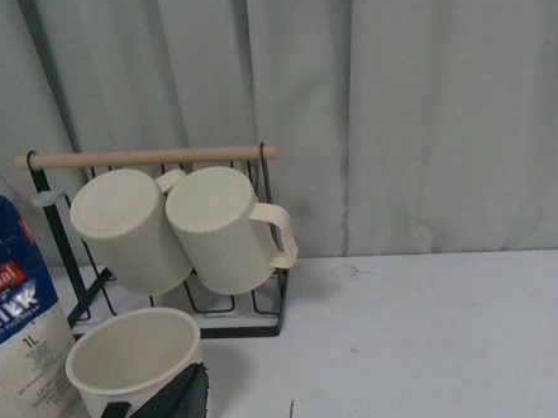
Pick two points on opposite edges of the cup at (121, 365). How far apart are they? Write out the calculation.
Real span: about 9.3 cm
Edges: (79, 391), (195, 321)
Apparent span = sqrt((195 - 79)^2 + (391 - 321)^2) = 135 px
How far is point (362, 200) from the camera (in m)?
0.58
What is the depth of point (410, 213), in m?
0.60
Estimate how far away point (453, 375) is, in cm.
45.9
